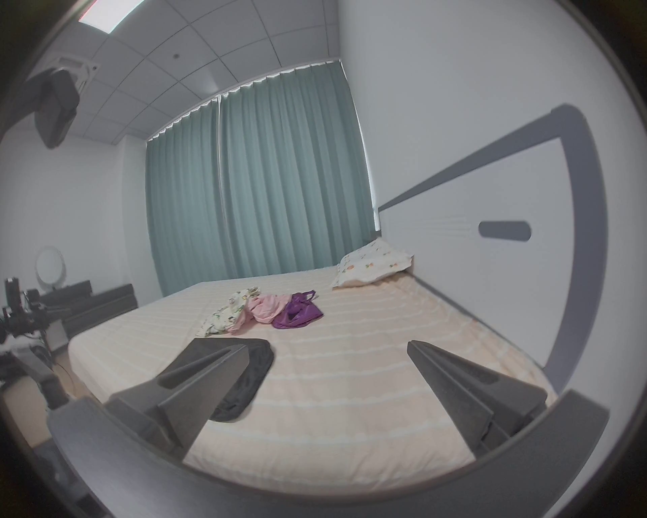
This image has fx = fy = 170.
Q: In this picture, how far from the camera is the surface at (215, 195) (m)? Number only.
A: 1.86
Q: Which is the more distant of the surface at (359, 306) and the surface at (278, 165)?
A: surface at (278, 165)
Q: What's the camera-distance offset of the surface at (183, 162) beyond the surface at (453, 188) (m)? Number only.
A: 1.40
